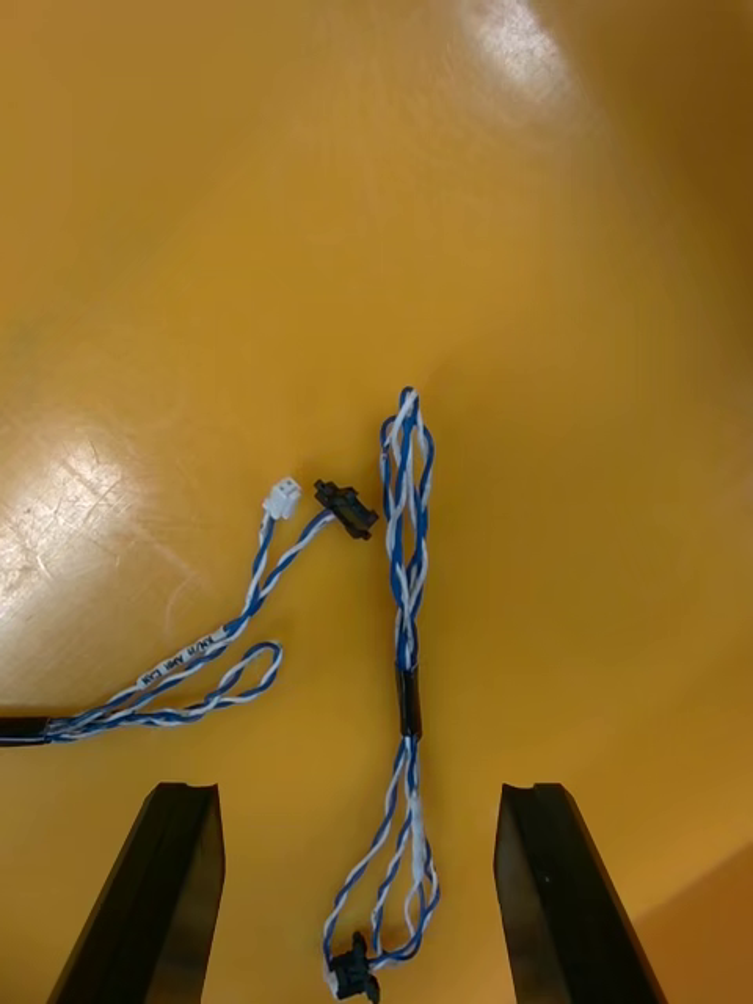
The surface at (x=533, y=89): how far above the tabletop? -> 0.0 cm
